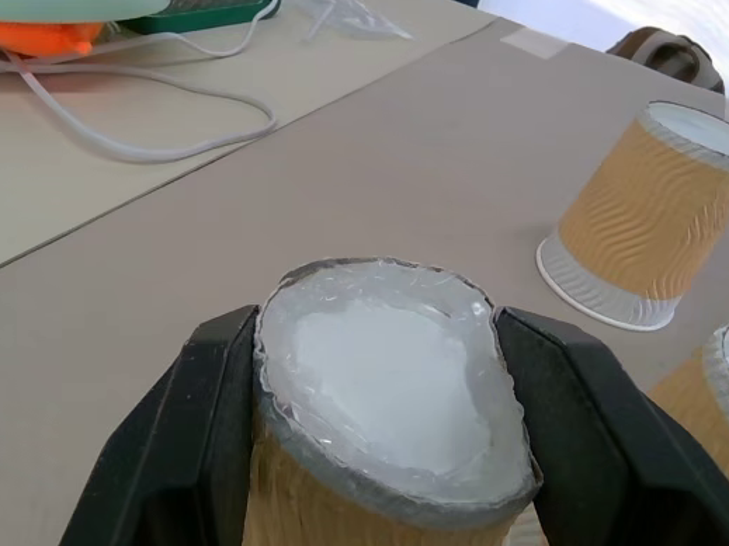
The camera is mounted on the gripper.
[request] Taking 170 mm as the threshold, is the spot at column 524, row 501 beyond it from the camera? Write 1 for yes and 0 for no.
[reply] 0
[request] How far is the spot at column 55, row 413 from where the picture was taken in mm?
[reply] 152 mm
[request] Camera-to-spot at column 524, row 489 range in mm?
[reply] 79 mm
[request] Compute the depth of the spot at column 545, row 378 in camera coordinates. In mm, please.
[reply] 85 mm
